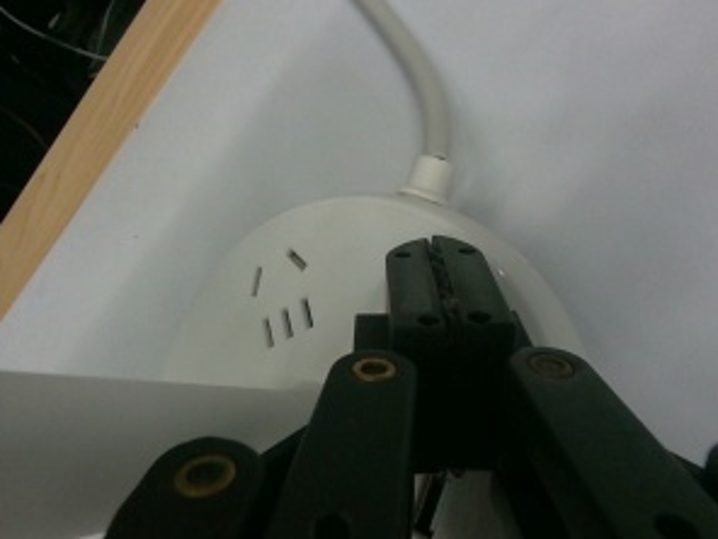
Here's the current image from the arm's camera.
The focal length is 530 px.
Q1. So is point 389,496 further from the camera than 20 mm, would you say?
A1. yep

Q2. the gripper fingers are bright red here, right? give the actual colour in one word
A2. Black

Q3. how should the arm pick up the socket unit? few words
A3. Grip the body, don't pull the cord

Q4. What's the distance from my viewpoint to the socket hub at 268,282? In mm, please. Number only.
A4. 135

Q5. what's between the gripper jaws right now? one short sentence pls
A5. Nothing, the jaws are closed and empty.

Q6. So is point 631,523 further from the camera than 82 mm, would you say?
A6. nope

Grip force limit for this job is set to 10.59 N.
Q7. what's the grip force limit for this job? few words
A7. 10.59 N

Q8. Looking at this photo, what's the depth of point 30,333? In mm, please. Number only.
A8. 256

